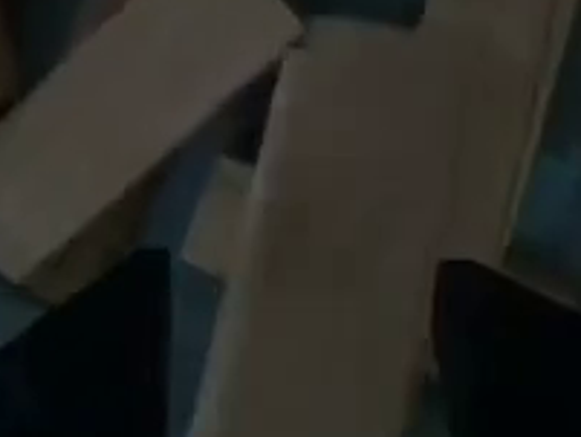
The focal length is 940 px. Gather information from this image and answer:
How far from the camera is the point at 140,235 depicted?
0.195 m

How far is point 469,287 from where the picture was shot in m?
0.097

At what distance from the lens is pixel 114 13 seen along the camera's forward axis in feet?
0.558

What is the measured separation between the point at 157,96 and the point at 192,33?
0.013m

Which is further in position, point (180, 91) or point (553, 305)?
point (180, 91)

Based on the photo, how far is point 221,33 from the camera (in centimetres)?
15.5

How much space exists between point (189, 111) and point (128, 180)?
0.017 meters

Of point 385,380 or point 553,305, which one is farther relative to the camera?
point 385,380

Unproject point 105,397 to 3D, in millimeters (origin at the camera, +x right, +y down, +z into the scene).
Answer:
(-14, 13, 72)

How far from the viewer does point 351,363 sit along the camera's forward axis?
0.501 ft

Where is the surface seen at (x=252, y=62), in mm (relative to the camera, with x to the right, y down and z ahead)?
(-6, -26, 155)

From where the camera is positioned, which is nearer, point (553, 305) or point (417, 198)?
point (553, 305)

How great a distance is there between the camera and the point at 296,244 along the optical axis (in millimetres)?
150

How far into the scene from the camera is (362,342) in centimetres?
15.2

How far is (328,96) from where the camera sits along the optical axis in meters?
0.147

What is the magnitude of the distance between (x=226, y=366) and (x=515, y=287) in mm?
68

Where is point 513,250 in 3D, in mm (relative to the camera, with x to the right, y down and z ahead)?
(43, 6, 191)

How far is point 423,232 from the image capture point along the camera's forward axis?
0.494 feet

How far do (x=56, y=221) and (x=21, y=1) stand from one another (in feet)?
0.146

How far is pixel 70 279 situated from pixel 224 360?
5.7cm

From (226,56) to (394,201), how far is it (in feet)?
0.120
